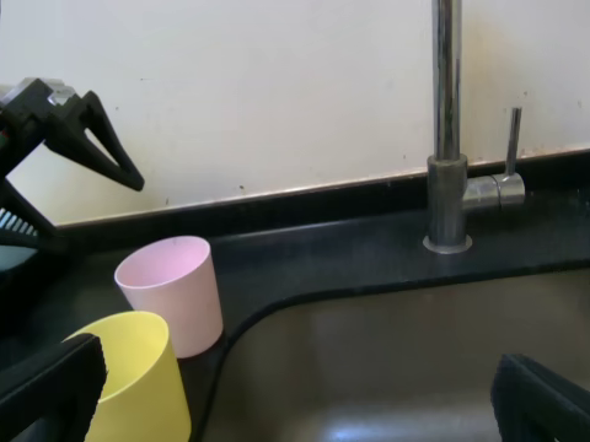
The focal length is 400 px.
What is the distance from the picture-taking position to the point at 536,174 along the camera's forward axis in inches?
19.19

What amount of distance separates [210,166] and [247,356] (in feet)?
0.815

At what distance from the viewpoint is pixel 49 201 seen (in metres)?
0.529

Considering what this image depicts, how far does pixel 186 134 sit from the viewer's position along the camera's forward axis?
1.601 feet

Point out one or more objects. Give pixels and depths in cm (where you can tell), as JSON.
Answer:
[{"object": "pink cup", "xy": [169, 295], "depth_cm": 30.0}, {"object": "faucet", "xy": [445, 135], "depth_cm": 36.9}, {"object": "yellow cup", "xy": [134, 376]}]

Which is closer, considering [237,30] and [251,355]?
[251,355]

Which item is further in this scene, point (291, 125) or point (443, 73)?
point (291, 125)

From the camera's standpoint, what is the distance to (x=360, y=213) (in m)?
0.508

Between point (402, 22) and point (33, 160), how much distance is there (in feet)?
1.544

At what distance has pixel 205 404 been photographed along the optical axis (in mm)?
287

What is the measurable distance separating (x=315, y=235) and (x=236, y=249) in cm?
9.8

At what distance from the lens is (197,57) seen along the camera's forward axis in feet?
1.481

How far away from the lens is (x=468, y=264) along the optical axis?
38.3cm

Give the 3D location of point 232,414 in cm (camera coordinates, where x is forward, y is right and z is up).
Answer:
(31.4, -4.9, -15.2)

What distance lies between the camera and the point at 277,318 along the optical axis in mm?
373

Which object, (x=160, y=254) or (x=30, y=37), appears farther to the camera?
(x=30, y=37)

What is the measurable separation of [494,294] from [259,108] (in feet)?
1.044

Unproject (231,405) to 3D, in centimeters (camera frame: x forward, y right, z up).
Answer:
(31.5, -5.0, -14.6)
